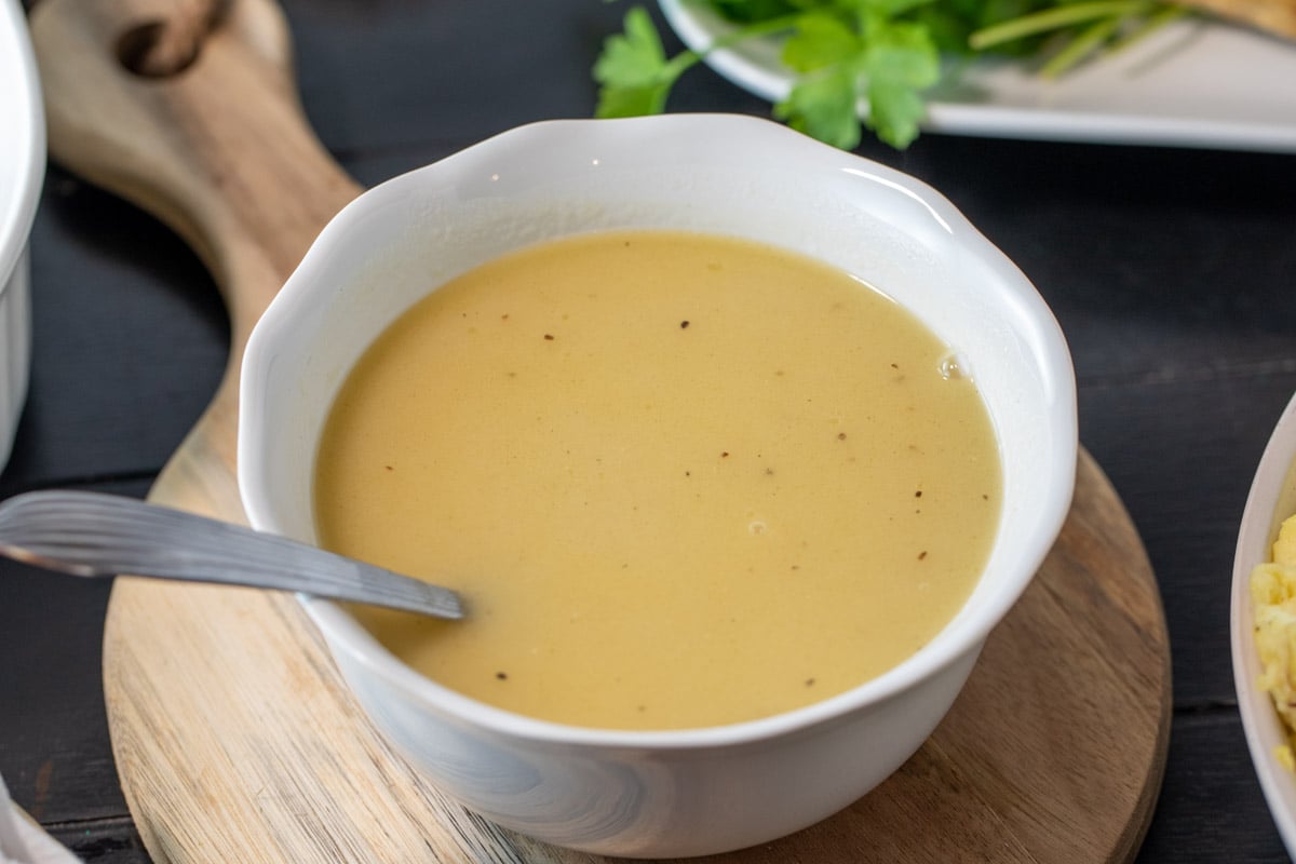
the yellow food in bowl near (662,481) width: 4.1 inches
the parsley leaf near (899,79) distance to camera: 16.3 inches
